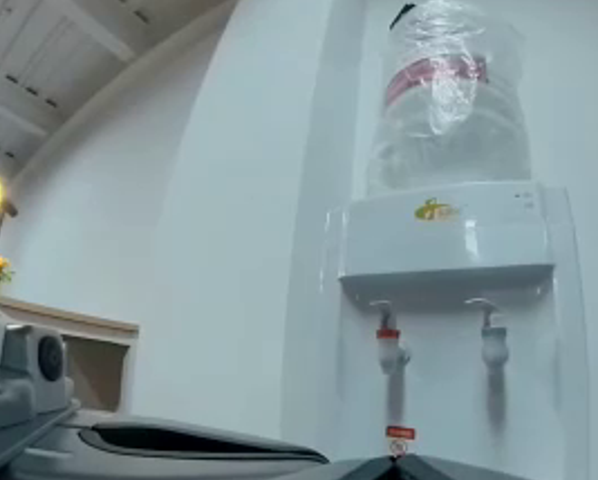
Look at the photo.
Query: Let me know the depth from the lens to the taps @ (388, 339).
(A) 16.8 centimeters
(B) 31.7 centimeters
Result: B
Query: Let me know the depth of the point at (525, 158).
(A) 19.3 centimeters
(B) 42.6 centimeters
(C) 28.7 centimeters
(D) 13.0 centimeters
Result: B
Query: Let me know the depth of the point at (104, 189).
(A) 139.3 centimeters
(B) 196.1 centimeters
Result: B
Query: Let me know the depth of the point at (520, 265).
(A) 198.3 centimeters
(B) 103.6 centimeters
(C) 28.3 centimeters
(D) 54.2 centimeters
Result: C
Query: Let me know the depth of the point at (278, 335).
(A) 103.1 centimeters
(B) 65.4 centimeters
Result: B
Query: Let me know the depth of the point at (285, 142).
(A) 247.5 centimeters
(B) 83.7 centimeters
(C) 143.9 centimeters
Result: B
